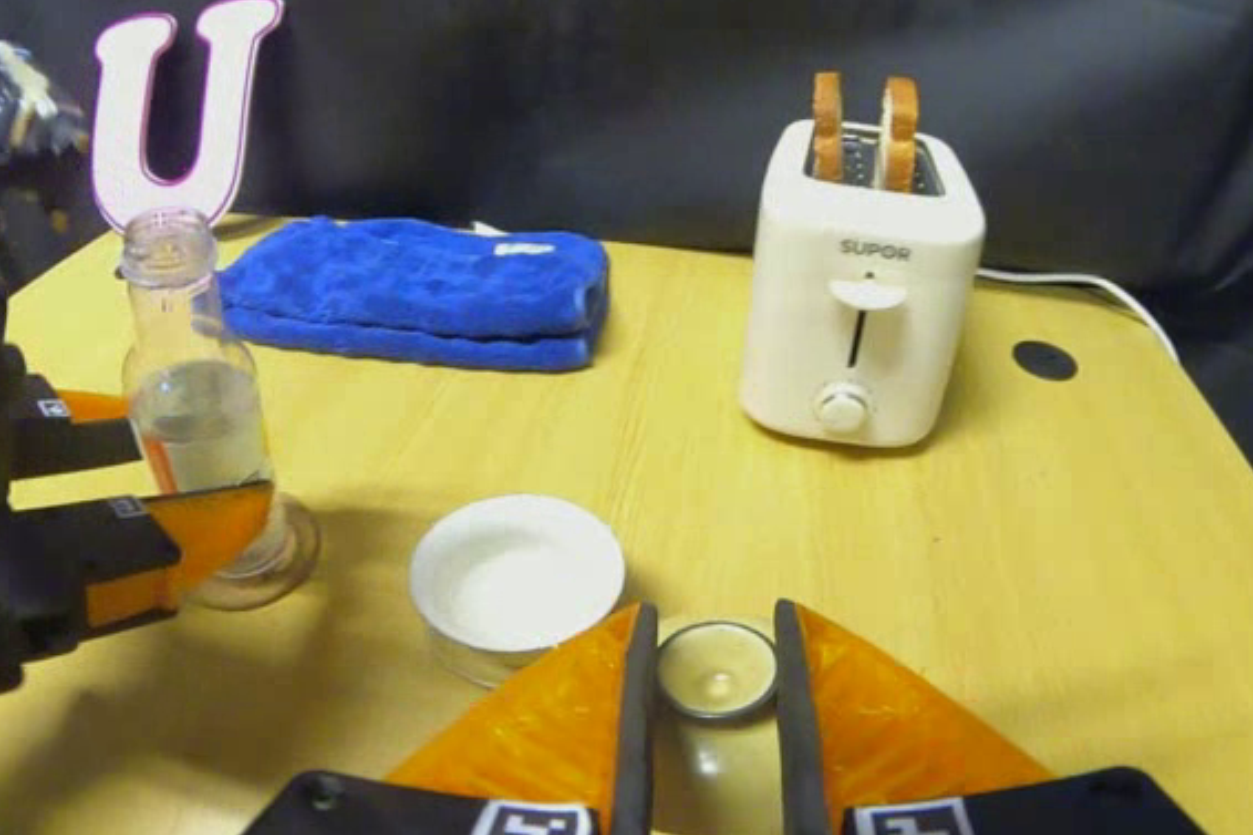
Input: How wide does the white toaster measure? (Unit: centimetres)
Output: 11.9
Input: Along the viewing direction, how far away is the bottle? (Unit: centimetres)
Output: 21.6
Input: Which one is closer to the lens, the blue cloth or the white toaster, in this image?
Output: white toaster
